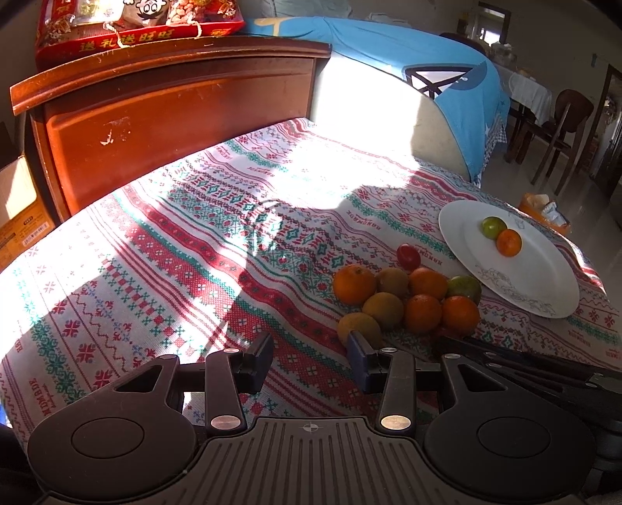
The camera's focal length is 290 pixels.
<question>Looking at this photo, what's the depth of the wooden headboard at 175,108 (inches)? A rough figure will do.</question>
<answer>approx. 11 inches</answer>
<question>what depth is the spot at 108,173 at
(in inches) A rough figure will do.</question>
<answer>approx. 10 inches</answer>
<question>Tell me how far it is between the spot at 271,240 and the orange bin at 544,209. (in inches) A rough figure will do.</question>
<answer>approx. 33 inches</answer>
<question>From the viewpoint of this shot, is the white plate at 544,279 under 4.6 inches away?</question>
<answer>nope</answer>
